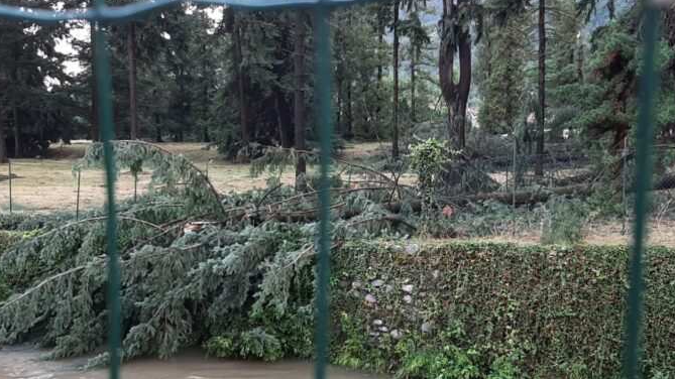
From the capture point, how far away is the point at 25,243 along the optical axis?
9.37m

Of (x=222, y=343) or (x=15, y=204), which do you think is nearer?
(x=222, y=343)

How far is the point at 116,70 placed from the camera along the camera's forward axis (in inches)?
881

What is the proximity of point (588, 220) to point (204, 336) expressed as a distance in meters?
5.55

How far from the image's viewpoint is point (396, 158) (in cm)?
1449

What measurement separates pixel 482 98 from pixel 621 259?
936 inches

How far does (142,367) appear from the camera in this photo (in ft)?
29.0

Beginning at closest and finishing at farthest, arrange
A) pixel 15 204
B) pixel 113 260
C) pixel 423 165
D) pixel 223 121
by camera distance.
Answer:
pixel 113 260, pixel 423 165, pixel 15 204, pixel 223 121

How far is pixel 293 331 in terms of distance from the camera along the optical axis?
889 centimetres

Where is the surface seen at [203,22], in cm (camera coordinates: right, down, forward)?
(-447, -560, 2361)

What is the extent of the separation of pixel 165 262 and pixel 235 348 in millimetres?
1418

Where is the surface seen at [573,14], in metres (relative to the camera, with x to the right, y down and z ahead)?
(6.37, -4.73, 18.13)

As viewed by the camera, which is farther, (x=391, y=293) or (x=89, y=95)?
(x=89, y=95)

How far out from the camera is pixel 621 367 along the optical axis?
6.83 metres

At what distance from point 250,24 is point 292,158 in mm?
10967

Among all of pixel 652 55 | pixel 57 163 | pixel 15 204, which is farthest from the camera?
pixel 57 163

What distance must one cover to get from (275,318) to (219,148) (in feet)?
66.2

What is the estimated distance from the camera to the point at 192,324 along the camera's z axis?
8989mm

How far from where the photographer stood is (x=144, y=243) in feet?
30.2

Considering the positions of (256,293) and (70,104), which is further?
(70,104)

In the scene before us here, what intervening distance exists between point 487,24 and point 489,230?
31.1 feet

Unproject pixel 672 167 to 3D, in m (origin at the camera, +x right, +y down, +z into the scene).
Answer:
(6.30, -0.41, 12.44)

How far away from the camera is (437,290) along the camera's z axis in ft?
26.2
